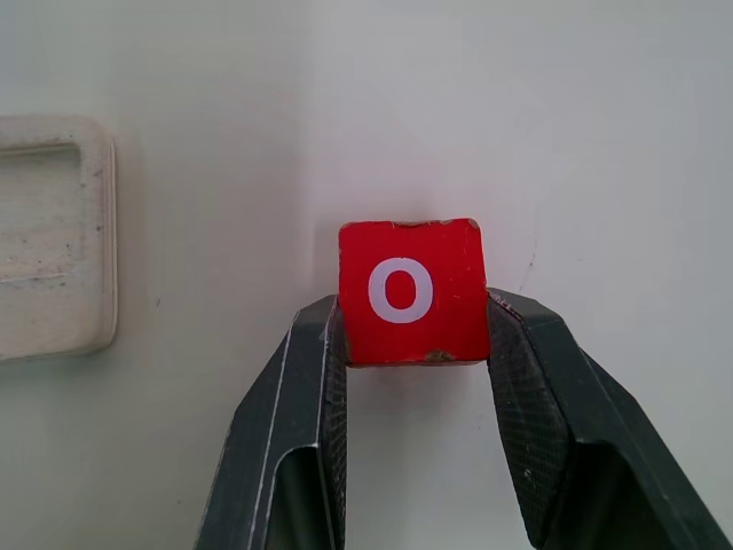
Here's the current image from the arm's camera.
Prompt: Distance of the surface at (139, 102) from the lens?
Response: 4.4 in, roughly.

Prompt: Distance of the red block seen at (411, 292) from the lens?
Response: 3.8 in, roughly.

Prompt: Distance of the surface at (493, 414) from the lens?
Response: 4.0 in, roughly.

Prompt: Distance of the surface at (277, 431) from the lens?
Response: 2.4 in, roughly.

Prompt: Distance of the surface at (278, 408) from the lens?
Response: 2.5 in, roughly.

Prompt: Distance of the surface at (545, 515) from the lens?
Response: 2.6 in, roughly.

